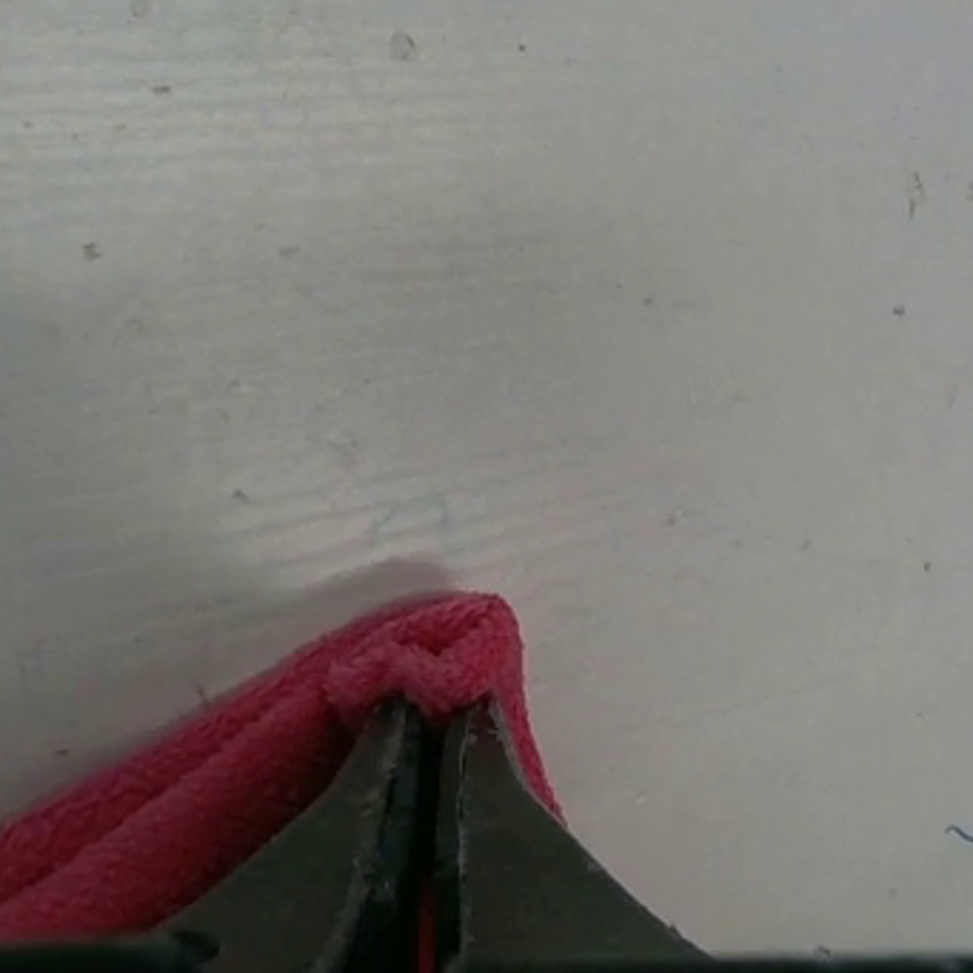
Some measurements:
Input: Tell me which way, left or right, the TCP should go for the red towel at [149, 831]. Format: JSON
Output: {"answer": "left"}
